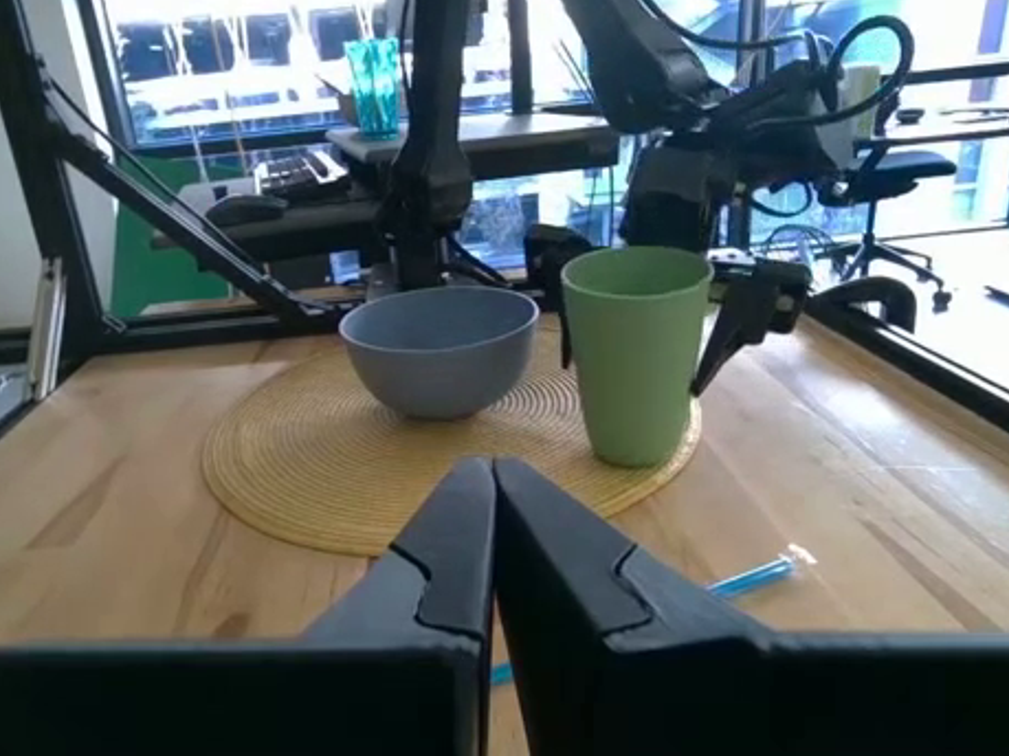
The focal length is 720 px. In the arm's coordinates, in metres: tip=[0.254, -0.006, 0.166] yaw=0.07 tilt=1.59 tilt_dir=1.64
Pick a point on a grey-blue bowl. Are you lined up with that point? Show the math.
Grey-blue bowl: pixel (458, 357)
Going straight down, the gripper lands: below the image
Offset right in the image ≈ -0.005 m
Offset up in the image ≈ 0.340 m
Image right, in the arm's axes = (cos(yaw), sin(yaw)) = (cos(0.07), sin(0.07)) = (0.998, 0.070)
Image up, in the arm's axes = (-sin(yaw), cos(yaw)) = (-0.070, 0.998)
Move = offset right × image right + offset up × image up = -0.005 × (0.998, 0.070) + 0.340 × (-0.070, 0.998) = (-0.029, 0.339) m
Target = tip + move = (0.254, -0.006) + (-0.029, 0.339) = (0.225, 0.333) m
Length of the move = √((-0.029)² + 0.339²) = 0.340 m
Lined up (within 0.02 m)? 0.340 ≥ 0.02, so no
